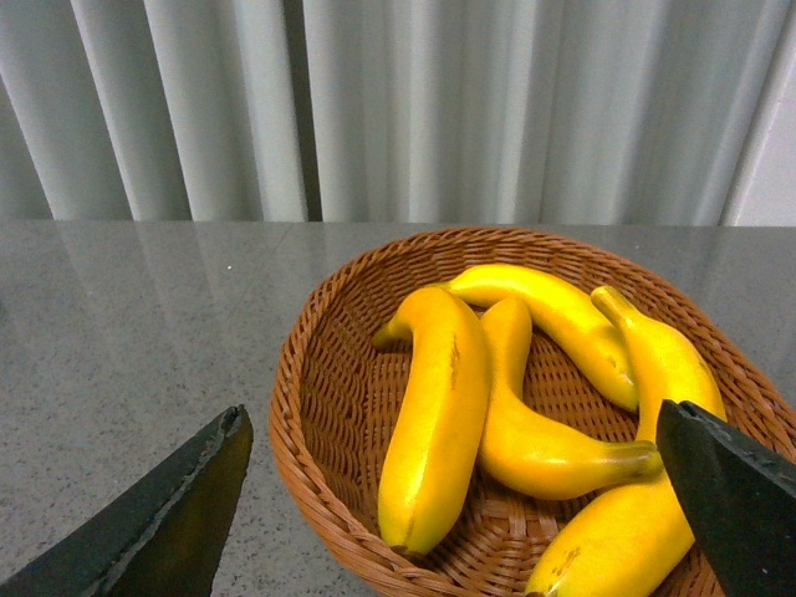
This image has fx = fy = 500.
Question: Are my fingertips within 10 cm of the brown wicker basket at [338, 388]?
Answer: no

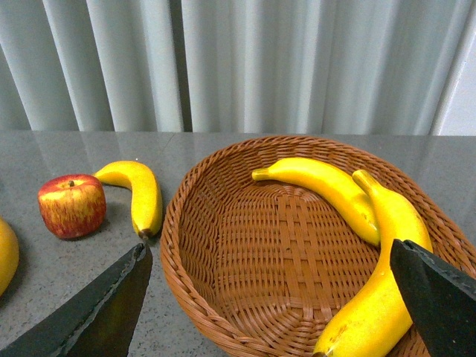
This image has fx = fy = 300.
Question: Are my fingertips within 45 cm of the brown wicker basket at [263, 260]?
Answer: yes

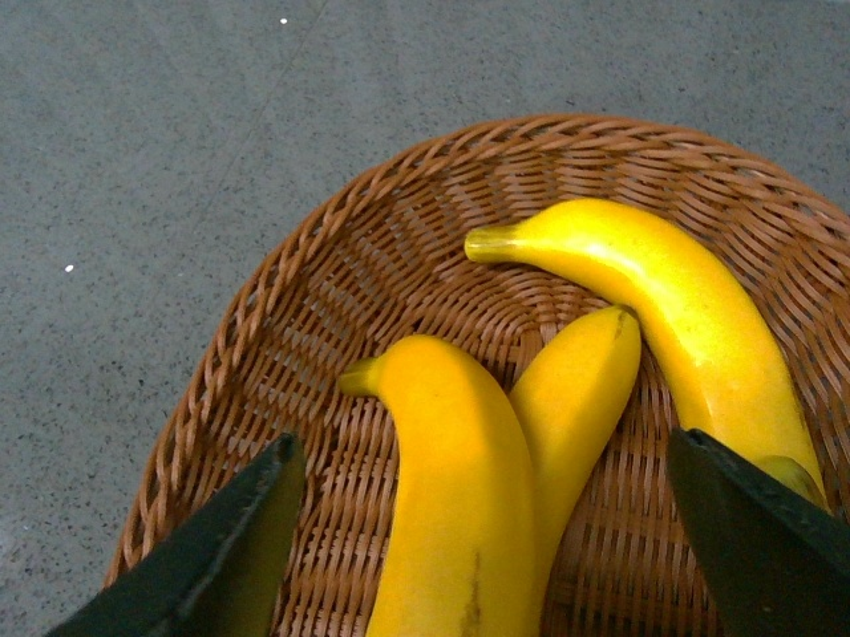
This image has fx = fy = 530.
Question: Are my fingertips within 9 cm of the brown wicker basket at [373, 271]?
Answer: no

